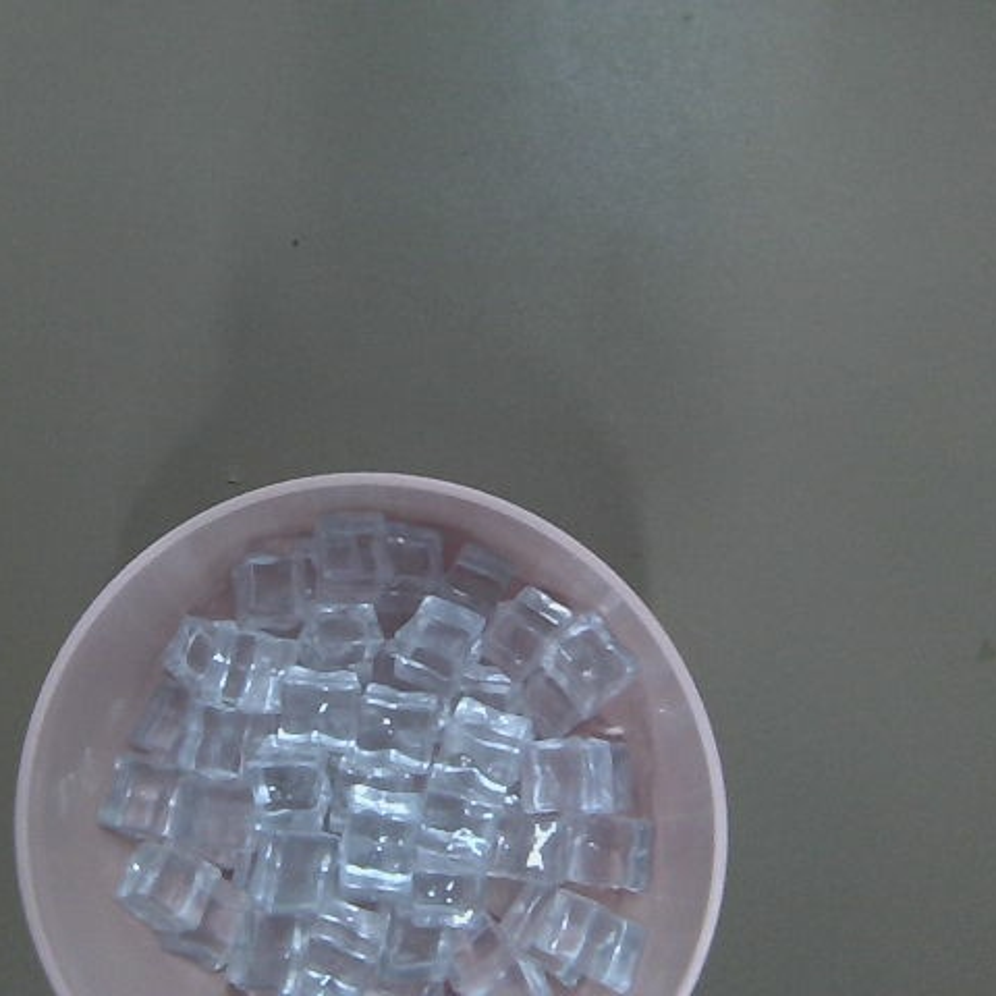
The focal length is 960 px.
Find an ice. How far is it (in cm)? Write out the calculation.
Pixel: (164, 891)
Endpoints: (124, 870), (204, 906)
Size in pixels = sqrt((204 - 124)**2 + (906 - 870)**2) = 88 px
Physical size ~ 2.8 cm
Distance = focal length * physical size / size in pixels = 960 * 2.8 / 88 = 30.5 cm
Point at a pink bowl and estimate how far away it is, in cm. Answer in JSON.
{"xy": [96, 953], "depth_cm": 28.5}
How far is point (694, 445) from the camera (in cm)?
36.2
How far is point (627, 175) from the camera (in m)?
0.37
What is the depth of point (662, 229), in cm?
36.5
